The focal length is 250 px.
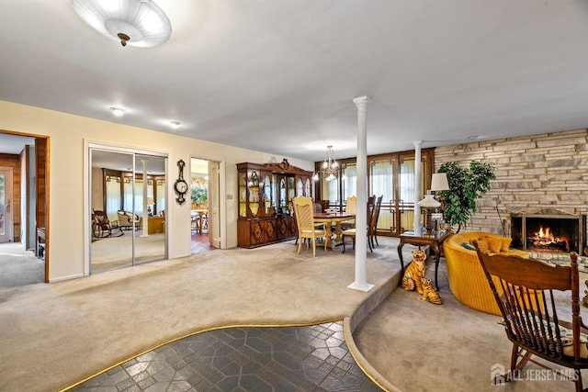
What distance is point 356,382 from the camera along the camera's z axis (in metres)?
1.61

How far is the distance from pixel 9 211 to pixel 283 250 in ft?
24.1

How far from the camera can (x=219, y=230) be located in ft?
19.5

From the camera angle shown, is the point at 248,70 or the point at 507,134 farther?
the point at 507,134

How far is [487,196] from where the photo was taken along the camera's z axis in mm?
5703

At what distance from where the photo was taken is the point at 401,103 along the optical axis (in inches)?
135

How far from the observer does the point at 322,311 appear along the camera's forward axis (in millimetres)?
2516

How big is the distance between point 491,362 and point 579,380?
73 cm

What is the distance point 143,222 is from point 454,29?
5.16 m

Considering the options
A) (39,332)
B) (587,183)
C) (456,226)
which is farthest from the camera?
(456,226)

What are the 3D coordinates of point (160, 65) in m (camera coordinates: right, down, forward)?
(-1.27, -1.24, 2.41)

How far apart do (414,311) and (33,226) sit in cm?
769

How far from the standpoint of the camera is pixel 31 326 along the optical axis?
2320 mm

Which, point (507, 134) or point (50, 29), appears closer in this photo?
point (50, 29)

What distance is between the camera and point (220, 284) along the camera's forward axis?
3.38 metres

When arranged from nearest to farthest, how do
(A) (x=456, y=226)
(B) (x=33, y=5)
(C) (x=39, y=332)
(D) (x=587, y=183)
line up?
1. (B) (x=33, y=5)
2. (C) (x=39, y=332)
3. (D) (x=587, y=183)
4. (A) (x=456, y=226)

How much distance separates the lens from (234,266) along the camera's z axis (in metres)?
4.23

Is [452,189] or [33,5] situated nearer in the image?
[33,5]

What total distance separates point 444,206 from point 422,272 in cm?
202

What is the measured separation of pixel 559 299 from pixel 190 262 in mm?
5452

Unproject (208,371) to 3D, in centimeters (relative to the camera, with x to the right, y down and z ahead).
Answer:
(-58, 119, 172)

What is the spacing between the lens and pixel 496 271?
1.65 metres

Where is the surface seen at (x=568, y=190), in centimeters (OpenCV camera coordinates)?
(534, -11, 493)
